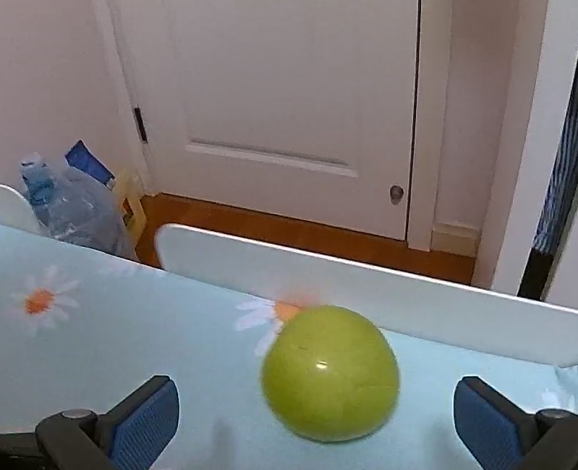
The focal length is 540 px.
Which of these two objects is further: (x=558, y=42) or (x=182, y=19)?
(x=182, y=19)

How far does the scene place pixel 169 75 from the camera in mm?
1335

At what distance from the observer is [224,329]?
0.269m

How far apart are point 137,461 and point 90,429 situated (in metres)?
0.017

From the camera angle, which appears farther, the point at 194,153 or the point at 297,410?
the point at 194,153

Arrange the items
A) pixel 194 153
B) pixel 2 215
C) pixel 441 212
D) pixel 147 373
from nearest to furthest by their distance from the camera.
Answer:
pixel 147 373 < pixel 2 215 < pixel 441 212 < pixel 194 153

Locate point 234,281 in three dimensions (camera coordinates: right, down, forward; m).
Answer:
(-0.029, 0.024, 0.282)

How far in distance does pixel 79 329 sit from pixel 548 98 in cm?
26.9

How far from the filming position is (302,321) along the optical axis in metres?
0.214

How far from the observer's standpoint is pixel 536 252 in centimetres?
30.0

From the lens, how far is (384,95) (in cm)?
114.3

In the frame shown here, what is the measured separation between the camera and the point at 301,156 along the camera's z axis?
1.351 meters

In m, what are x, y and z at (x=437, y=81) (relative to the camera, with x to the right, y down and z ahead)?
(0.306, -0.322, 1.067)

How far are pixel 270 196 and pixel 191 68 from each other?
410 millimetres

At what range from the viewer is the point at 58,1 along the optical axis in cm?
114.3

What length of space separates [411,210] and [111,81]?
2.879 ft

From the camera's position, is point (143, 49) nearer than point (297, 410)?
No

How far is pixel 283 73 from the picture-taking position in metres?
1.208

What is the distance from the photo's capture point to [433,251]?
1.375 metres

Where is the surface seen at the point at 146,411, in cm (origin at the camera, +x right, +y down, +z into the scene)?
(-3.1, 3.8, 11.0)

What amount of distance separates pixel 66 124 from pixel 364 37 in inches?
30.42

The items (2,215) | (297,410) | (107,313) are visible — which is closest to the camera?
(297,410)
